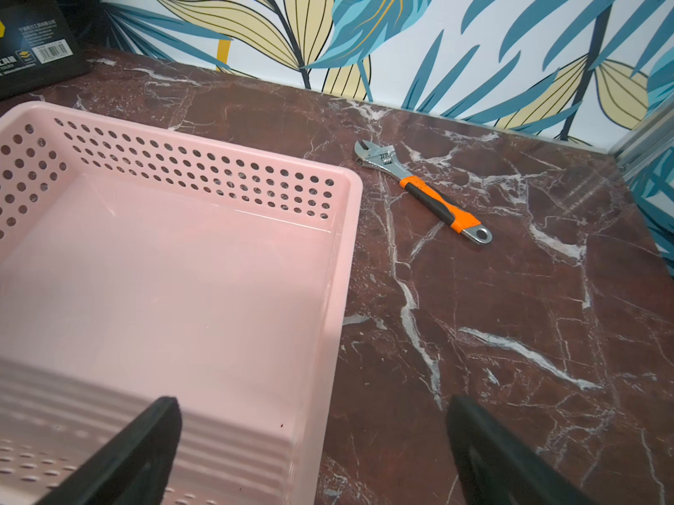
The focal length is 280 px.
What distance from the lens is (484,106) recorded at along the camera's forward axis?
19.11 inches

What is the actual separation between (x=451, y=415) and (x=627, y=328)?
344mm

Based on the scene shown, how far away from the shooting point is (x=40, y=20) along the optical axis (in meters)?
0.335

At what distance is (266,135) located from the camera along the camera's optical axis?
1.288ft

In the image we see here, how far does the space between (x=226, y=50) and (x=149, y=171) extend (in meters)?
0.290

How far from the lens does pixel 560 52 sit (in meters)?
0.418

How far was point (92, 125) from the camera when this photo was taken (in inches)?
10.14

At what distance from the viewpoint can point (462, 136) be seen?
0.450m

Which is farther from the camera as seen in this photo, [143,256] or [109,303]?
[143,256]

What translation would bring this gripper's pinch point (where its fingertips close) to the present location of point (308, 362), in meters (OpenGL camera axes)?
(-0.018, -0.041, -0.155)

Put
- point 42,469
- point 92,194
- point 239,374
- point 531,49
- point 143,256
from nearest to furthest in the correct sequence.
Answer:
point 42,469, point 239,374, point 143,256, point 92,194, point 531,49

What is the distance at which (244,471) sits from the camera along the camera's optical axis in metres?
0.207

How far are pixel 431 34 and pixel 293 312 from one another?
414 millimetres

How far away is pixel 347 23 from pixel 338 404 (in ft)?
1.538

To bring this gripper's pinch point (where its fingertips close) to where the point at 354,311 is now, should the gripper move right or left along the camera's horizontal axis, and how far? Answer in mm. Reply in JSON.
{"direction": "right", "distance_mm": 24}

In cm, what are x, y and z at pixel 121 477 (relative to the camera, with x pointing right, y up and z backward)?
(-5.2, -5.0, -6.4)

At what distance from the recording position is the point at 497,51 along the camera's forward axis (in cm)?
42.5

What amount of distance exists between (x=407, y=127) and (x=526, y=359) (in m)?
0.323

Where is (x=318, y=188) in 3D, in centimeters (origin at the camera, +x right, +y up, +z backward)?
(-2.0, 5.9, -27.7)

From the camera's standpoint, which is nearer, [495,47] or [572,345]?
[572,345]

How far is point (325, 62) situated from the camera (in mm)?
460

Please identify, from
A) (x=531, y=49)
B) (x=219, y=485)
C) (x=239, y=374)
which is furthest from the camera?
(x=531, y=49)

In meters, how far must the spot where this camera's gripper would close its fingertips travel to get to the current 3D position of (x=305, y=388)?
0.156

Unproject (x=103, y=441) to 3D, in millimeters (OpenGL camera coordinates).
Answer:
(-177, -134, -201)

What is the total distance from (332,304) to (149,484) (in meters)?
0.131

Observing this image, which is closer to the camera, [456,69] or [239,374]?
[239,374]

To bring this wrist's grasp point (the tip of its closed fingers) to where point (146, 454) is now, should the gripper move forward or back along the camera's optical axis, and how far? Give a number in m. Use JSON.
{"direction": "back", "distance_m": 0.022}
